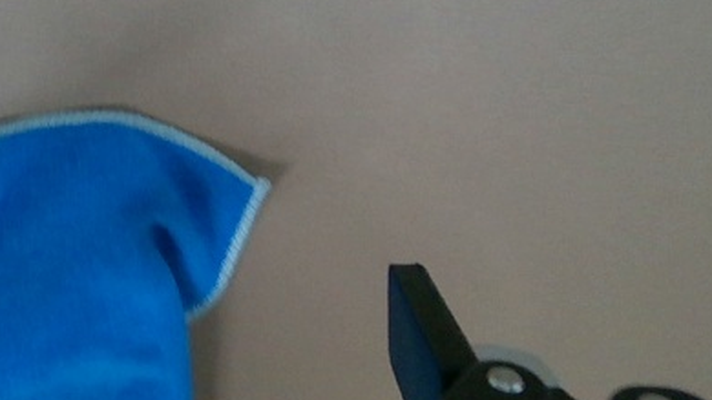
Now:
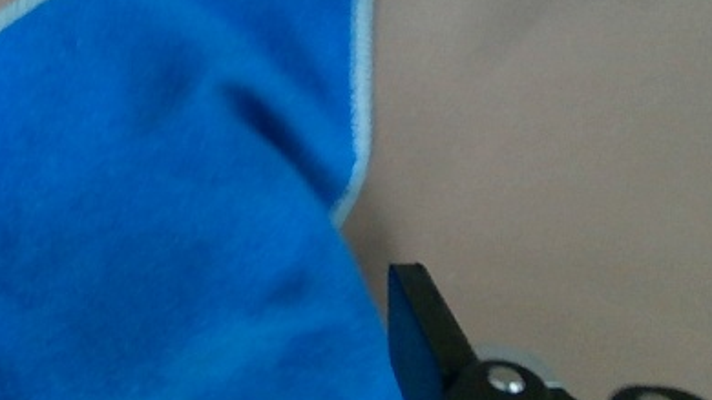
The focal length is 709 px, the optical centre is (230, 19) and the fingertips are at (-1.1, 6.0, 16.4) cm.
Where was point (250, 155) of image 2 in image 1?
[153, 262]
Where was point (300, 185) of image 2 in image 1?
[174, 291]
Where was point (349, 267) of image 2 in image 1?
[184, 351]
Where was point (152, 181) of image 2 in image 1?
[89, 260]
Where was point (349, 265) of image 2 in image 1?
[185, 350]
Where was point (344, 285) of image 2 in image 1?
[177, 361]
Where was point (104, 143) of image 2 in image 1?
[70, 225]
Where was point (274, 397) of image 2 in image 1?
out of view
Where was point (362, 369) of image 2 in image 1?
out of view
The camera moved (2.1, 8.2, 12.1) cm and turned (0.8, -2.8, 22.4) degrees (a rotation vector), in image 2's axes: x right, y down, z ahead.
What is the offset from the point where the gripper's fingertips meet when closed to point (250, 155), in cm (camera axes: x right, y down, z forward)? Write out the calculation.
Same point in image 1: (153, 262)
Lens distortion: small
With the camera's turn undone = (153, 262) rotated by (-0.8, 2.8, -22.4) degrees = (287, 277)
Disparity in y = 277 - 155 = 122 px
Pixels from centre = 277 - 19 = 258 px
Depth = (focal length × move down - pixels from centre × move ahead) / disparity = (709 × 8.2 - 258 × 12.1) / 122 = (5813.8 - 3121.8) / 122 = 2692 / 122 = 22.1 cm
Right of the camera = (x - centre x) × depth / focal length = (250 - 230) × 22.1 / 709 = 0.6 cm
Down from the camera = (y - centre y) × depth / focal length = (155 - 19) × 22.1 / 709 = 4.2 cm
Offset = (right, down, depth) - fingertips = (0.6, 4.2, 22.1) - (-1.1, 6.0, 16.4) = (1.7, -1.8, 5.7) cm
Between the fingers? no
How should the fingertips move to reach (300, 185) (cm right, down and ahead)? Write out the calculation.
Same point in image 1: (174, 291)
Lens distortion: small
With the camera's turn undone = (174, 291) rotated by (-0.8, 2.8, -22.4) degrees = (318, 297)
Disparity in y = 297 - 185 = 112 px
Pixels from centre = 297 - 19 = 278 px
Depth = (focal length × move down - pixels from centre × move ahead) / disparity = (709 × 8.2 - 278 × 12.1) / 112 = (5813.8 - 3363.8) / 112 = 2450 / 112 = 21.9 cm
Right of the camera = (x - centre x) × depth / focal length = (300 - 230) × 21.9 / 709 = 2.2 cm
Down from the camera = (y - centre y) × depth / focal length = (185 - 19) × 21.9 / 709 = 5.1 cm
Offset = (right, down, depth) - fingertips = (2.2, 5.1, 21.9) - (-1.1, 6.0, 16.4) = (3.3, -0.9, 5.5) cm
Between the fingers? no
